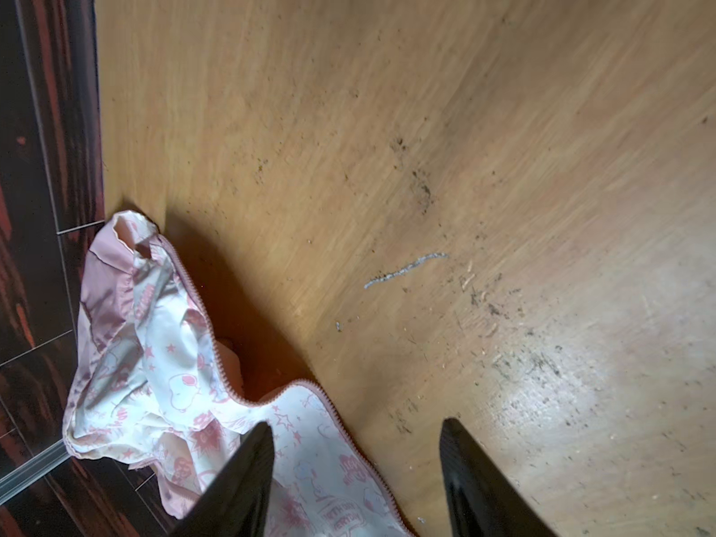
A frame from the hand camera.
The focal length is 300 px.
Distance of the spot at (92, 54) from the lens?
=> roughly 30.1 centimeters
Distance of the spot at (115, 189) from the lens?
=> roughly 35.4 centimeters
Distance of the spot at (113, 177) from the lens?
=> roughly 34.6 centimeters
